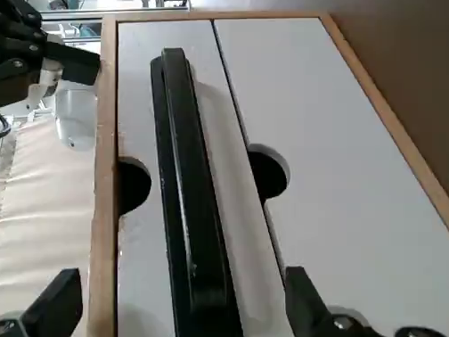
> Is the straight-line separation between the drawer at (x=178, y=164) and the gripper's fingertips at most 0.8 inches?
No
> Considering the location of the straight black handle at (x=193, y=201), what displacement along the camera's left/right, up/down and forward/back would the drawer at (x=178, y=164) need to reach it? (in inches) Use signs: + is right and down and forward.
[0.3, 0.6, -0.5]
